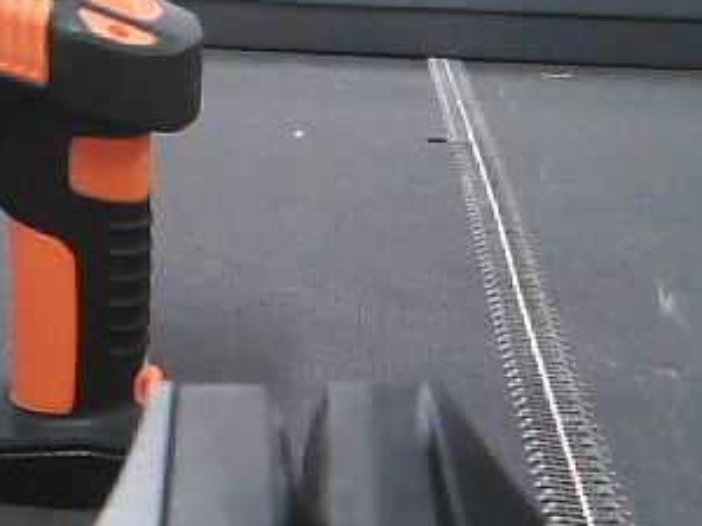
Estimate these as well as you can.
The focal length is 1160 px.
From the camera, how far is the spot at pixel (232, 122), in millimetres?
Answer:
Maybe 745mm.
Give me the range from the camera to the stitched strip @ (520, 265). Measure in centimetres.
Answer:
Maybe 56.9cm.
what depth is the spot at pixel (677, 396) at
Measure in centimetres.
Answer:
Approximately 46.5cm.
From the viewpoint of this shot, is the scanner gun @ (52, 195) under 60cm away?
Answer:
yes
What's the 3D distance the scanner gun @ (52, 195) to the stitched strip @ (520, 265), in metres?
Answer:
Roughly 0.285m.
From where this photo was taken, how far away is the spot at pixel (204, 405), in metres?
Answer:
About 0.108m from the camera.
